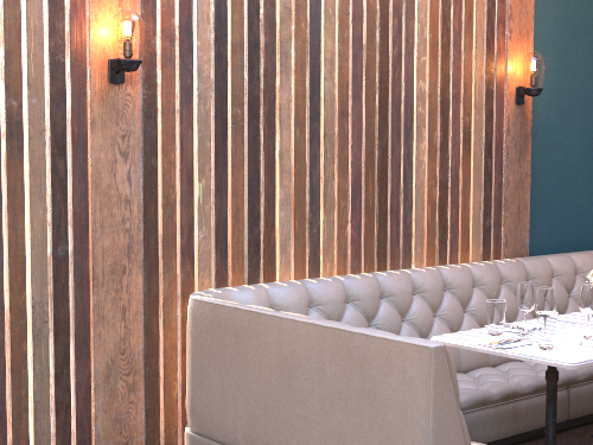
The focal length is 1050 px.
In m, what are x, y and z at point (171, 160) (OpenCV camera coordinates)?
(-0.57, -0.28, 4.88)

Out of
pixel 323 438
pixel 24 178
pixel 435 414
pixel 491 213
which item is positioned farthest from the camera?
pixel 491 213

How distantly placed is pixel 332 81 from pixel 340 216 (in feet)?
2.32

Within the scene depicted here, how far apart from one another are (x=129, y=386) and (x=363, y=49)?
215 cm

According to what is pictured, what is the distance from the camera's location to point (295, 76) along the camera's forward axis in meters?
5.30

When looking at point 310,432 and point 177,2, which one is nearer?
point 310,432

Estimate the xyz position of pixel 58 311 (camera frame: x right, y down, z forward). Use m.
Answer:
(-1.02, 0.38, 4.58)

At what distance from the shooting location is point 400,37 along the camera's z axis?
573 centimetres

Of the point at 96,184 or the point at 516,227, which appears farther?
the point at 516,227

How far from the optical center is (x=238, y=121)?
5.10 metres

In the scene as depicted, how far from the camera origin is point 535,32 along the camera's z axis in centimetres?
651

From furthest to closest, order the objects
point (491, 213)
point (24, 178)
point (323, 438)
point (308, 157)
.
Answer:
1. point (491, 213)
2. point (308, 157)
3. point (24, 178)
4. point (323, 438)

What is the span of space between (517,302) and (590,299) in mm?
322

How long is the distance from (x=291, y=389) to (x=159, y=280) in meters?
1.07

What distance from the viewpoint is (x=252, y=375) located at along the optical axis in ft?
14.2

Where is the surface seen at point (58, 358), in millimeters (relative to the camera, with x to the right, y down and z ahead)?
(-1019, 588, 4590)

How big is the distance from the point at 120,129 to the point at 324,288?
1.29 m

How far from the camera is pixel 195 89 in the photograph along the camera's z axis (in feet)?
16.3

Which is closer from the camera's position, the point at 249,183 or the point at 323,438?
the point at 323,438

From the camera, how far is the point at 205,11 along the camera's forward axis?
4.95 metres

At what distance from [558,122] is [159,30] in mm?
2990

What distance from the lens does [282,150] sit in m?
5.28

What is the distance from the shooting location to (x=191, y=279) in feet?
16.4
